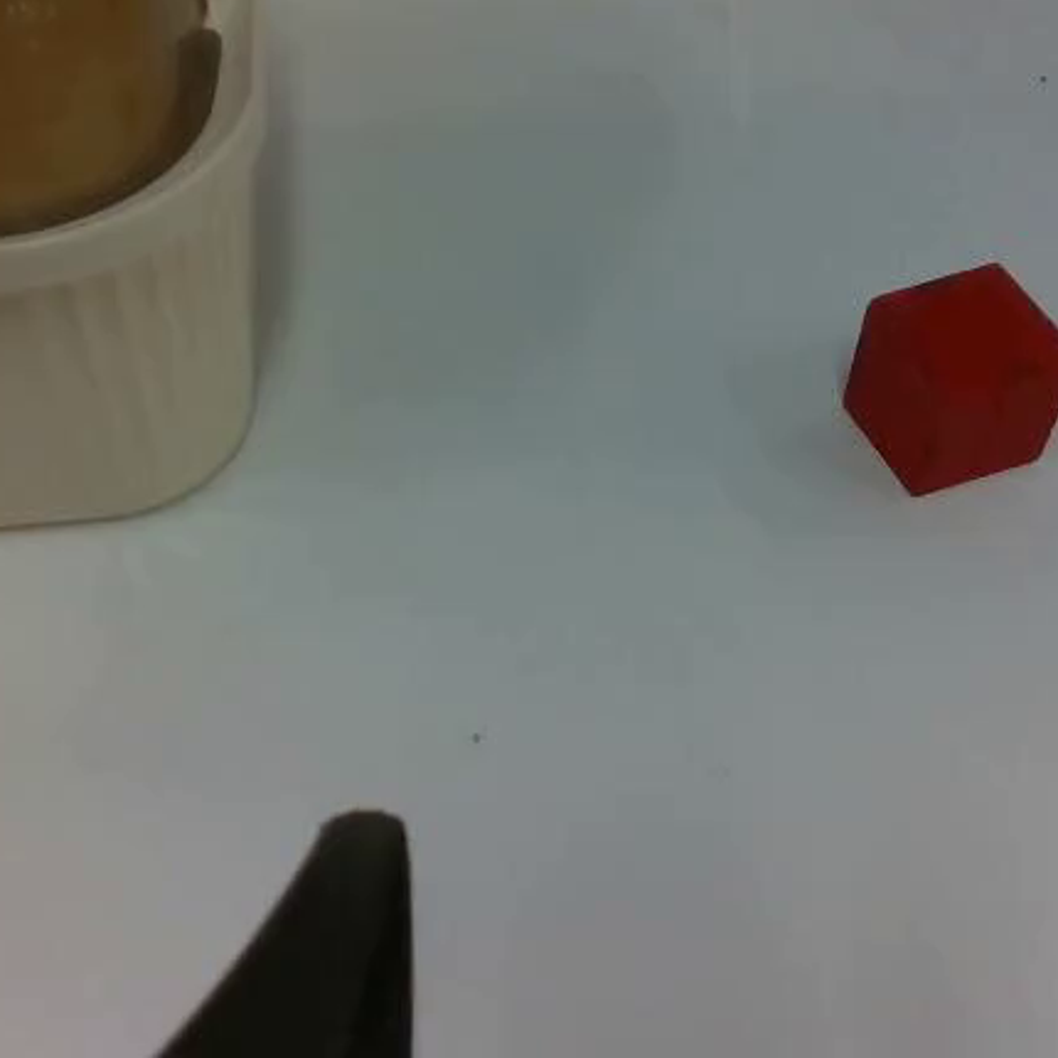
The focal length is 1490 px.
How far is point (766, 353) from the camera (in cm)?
55.8
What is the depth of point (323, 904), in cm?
9.7
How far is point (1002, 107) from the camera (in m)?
0.656
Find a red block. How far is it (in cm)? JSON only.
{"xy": [963, 377], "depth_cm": 47.6}
